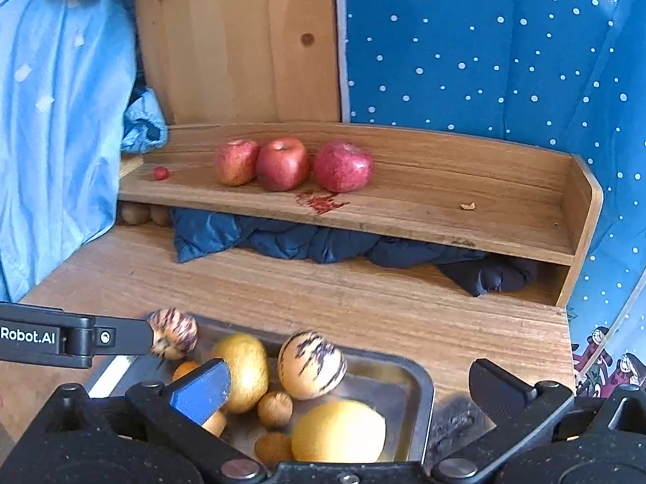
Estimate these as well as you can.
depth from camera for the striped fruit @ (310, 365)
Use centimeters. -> Roughly 27.0 centimetres.
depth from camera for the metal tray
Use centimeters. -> Roughly 30.3 centimetres.
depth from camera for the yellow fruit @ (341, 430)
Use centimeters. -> Roughly 22.0 centimetres.
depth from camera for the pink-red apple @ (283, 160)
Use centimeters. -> Roughly 41.8 centimetres.
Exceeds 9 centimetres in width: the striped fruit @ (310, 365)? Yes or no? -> no
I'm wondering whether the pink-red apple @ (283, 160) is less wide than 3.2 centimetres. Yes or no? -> no
